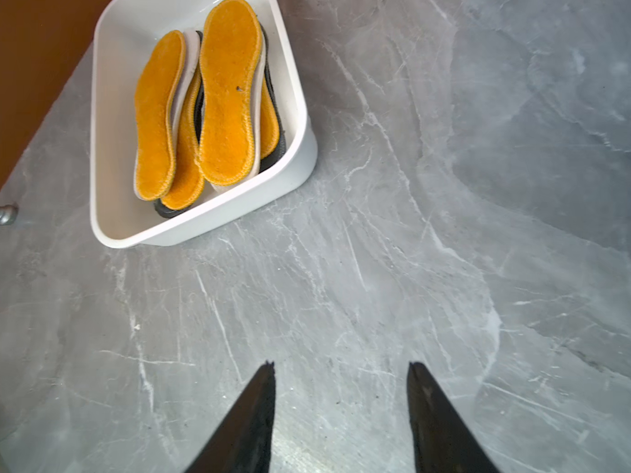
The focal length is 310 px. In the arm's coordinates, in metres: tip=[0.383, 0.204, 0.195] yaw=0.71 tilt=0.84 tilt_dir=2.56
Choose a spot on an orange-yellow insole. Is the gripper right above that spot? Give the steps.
Orange-yellow insole: pixel (158, 81)
Spot straight below the gripper: (405, 343)
Gap right in the picture ≈ -0.282 m
Gap up in the picture ≈ 0.277 m
Picture right, in the arm's axes = (cos(yaw), sin(yaw)) = (cos(0.71), sin(0.71)) = (0.758, 0.652)
Picture up, in the arm's axes = (-sin(yaw), cos(yaw)) = (-0.652, 0.758)
Move = gap right * picture right + gap up * picture up = -0.282 * (0.758, 0.652) + 0.277 * (-0.652, 0.758) = (-0.394, 0.026) m
Goal = tip + move = (0.383, 0.204) + (-0.394, 0.026) = (-0.011, 0.230) m
Length of the move = sqrt((-0.394)^2 + 0.026^2) = 0.395 m
Lined up (within 0.02 m)? 0.395 >= 0.02, so no
